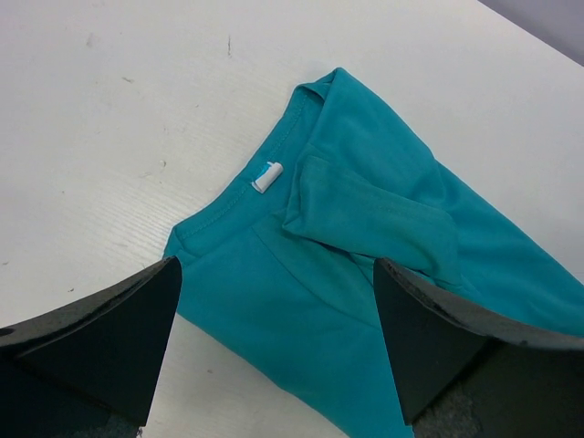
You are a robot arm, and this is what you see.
[request] Moving forward 12 centimetres along where it's aimed, does the hand stay short of the teal t-shirt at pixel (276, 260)? Answer in JSON.
[reply] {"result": false}
[request] The gripper needs to line up with the small white label; what side-to-side move does that take (cm)? Answer in JSON. Positive means right.
[reply] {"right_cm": -1}
[request] From the fingertips, how far forward (along the gripper axis) is the small white label (cm)? Answer in JSON.
[reply] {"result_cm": 13}
